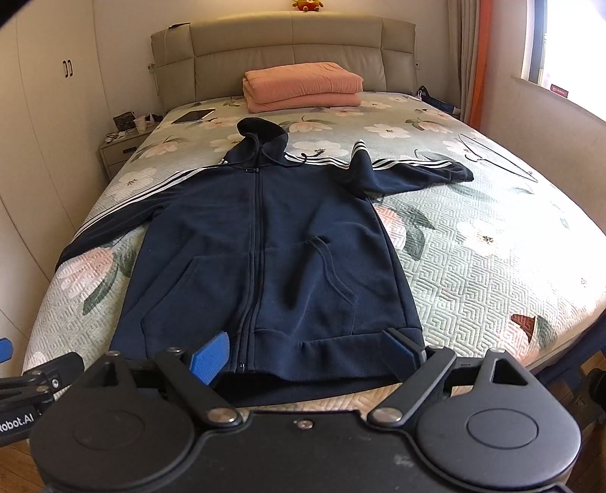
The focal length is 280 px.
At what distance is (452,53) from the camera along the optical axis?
1.60 m

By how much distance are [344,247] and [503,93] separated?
2065 millimetres

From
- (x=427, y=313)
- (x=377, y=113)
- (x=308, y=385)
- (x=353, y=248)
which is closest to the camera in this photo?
(x=308, y=385)

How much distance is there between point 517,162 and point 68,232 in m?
2.37

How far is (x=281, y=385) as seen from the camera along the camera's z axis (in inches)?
12.88

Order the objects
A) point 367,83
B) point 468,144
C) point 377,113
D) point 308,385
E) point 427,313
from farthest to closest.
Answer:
point 367,83 → point 377,113 → point 468,144 → point 427,313 → point 308,385

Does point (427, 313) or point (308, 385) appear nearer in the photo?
point (308, 385)

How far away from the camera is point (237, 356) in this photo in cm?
31.3

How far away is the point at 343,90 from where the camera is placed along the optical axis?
1.29 metres

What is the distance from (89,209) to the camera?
1437 millimetres

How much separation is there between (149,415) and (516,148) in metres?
2.28

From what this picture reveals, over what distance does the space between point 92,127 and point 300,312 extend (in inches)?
82.70

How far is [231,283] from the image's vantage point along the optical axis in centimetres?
45.0

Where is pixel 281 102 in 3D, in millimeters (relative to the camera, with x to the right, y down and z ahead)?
(-134, -841, 1275)

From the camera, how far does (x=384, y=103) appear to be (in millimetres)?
1450

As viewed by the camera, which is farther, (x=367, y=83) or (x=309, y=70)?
(x=367, y=83)

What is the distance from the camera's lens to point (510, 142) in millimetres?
1509

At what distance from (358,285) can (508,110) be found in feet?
6.76

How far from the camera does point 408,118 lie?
1220 millimetres

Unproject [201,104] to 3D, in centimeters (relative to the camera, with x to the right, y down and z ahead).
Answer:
(-70.0, -105.7, 153.3)

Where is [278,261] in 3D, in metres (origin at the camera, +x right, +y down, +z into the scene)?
(-0.049, -0.005, 0.477)

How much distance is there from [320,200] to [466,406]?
0.59 m

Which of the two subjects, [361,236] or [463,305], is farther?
[361,236]
